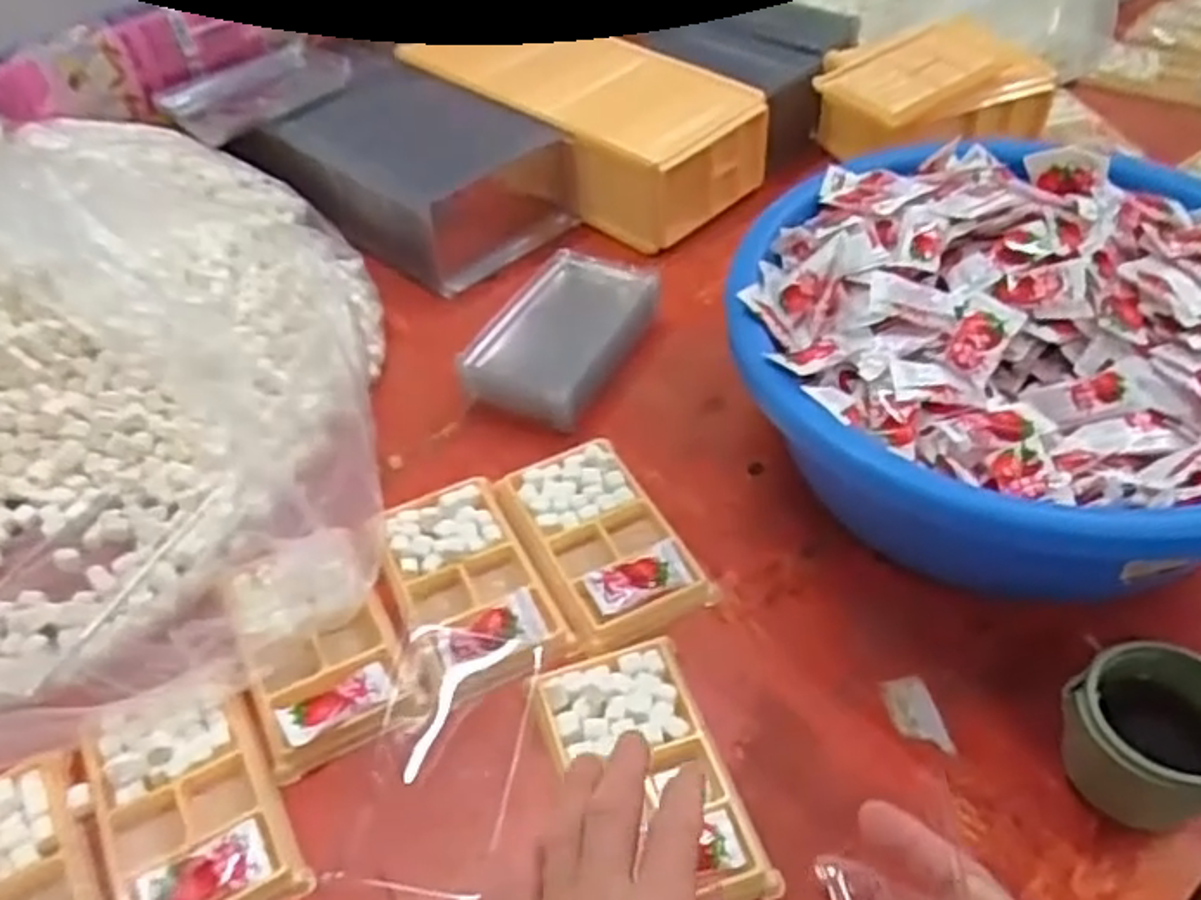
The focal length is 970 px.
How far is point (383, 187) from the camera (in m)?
0.750
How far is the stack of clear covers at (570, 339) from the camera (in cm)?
66.2
